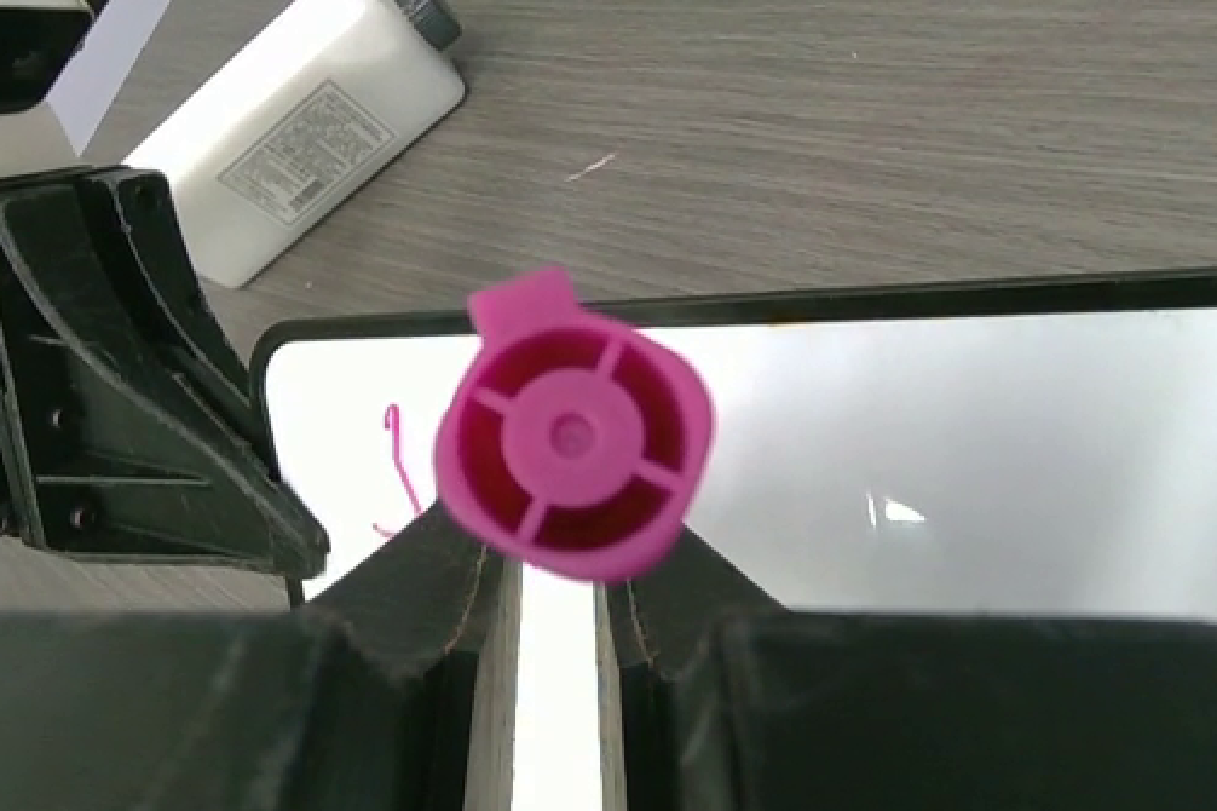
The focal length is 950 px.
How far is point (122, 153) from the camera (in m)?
0.61
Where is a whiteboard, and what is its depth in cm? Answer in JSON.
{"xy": [1065, 463], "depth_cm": 14.4}
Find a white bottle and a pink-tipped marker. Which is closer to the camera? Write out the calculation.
White bottle: pixel (349, 76), depth ≈ 41.9 cm
Pink-tipped marker: pixel (577, 434), depth ≈ 6.6 cm
Comparison: 6.6 < 41.9
Closer: pink-tipped marker
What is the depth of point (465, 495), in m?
0.06
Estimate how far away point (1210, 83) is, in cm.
28.2
